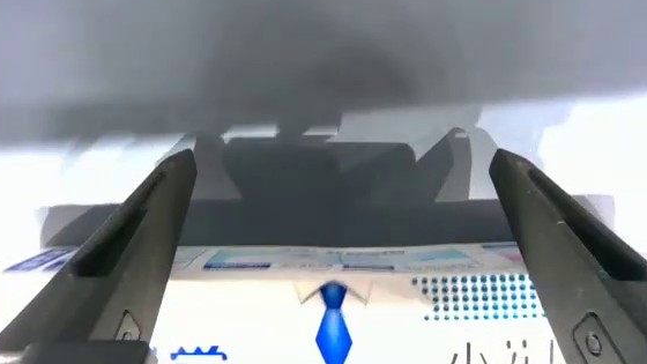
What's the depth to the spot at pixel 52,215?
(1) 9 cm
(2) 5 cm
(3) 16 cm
3

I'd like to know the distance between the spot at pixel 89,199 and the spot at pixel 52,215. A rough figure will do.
2 cm

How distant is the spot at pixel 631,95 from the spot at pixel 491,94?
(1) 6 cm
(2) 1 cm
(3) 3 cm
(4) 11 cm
1

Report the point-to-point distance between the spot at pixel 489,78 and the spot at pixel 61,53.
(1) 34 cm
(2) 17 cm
2

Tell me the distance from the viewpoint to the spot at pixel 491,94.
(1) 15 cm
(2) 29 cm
1

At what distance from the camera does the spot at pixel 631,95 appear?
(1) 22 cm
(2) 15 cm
2

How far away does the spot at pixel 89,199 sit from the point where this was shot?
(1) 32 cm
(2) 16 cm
2

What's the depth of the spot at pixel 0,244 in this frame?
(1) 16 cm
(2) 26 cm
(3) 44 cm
1

